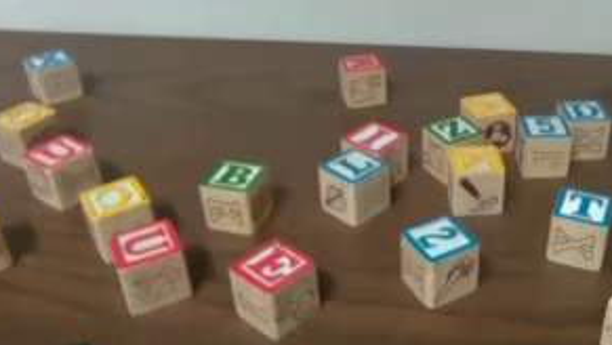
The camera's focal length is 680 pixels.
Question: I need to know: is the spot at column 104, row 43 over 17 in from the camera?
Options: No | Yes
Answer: Yes

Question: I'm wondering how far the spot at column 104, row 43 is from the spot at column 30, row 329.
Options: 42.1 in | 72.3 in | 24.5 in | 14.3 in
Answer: 14.3 in

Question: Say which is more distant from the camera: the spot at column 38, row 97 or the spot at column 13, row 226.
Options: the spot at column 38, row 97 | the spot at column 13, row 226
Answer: the spot at column 38, row 97

